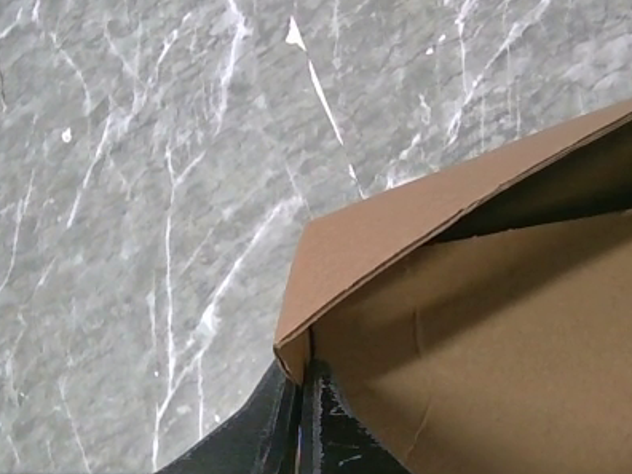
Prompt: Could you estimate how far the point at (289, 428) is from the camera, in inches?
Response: I'd estimate 3.9 in.

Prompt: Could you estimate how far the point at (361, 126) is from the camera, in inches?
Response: I'd estimate 15.0 in.

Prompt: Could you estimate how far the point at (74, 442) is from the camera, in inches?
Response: I'd estimate 15.2 in.

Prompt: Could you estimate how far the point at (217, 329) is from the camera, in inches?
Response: I'd estimate 14.7 in.

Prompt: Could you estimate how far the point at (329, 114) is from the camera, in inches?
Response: I'd estimate 15.4 in.

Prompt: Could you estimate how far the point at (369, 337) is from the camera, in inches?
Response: I'd estimate 6.0 in.

